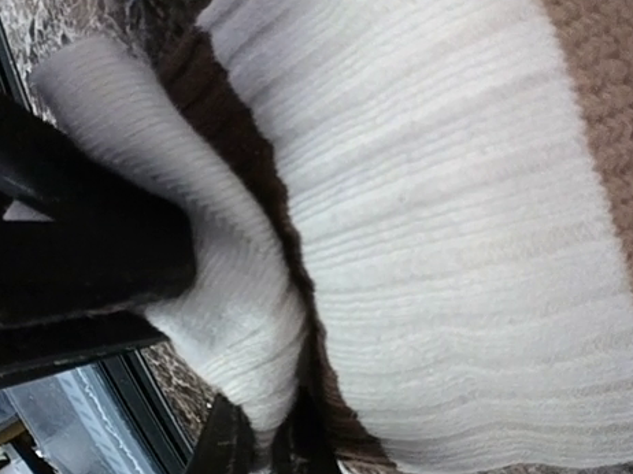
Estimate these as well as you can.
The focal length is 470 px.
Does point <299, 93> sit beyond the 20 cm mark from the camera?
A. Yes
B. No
B
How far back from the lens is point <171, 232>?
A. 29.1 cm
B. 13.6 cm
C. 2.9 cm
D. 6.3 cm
D
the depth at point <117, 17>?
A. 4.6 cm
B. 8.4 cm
B
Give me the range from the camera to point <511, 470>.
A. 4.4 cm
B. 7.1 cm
B
